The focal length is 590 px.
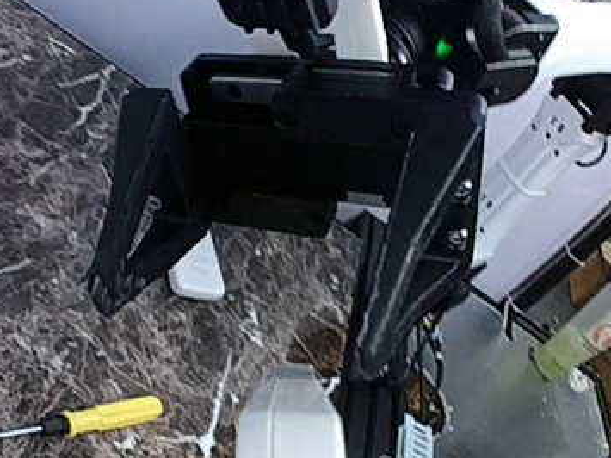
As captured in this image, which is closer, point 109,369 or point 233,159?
point 233,159

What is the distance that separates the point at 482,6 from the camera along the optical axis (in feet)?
0.88

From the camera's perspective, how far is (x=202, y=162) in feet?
0.76

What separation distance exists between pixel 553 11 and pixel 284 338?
395 mm

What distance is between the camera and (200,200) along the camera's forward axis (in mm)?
235

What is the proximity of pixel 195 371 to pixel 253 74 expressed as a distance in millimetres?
337

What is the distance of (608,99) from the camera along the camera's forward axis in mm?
463

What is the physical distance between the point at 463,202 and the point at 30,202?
0.43 m

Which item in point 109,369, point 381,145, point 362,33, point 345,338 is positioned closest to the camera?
point 381,145

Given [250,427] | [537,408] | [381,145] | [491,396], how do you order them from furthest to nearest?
[537,408], [491,396], [381,145], [250,427]

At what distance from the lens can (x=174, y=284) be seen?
1.739 ft

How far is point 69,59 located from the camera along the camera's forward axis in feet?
2.22

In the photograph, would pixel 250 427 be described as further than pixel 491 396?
No

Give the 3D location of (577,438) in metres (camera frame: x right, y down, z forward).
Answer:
(0.413, 0.321, 0.798)

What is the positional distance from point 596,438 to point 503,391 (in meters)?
0.24

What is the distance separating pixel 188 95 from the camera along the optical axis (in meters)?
0.22

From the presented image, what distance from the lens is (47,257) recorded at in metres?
0.47

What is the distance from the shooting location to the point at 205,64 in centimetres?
21.6

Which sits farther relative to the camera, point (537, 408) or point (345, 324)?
point (537, 408)

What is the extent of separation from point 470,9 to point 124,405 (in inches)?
13.65

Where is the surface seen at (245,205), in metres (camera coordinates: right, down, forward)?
(-0.024, -0.009, 0.235)

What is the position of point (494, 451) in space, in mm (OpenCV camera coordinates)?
(229, 270, 657)

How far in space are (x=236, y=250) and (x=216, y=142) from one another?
41.1 cm
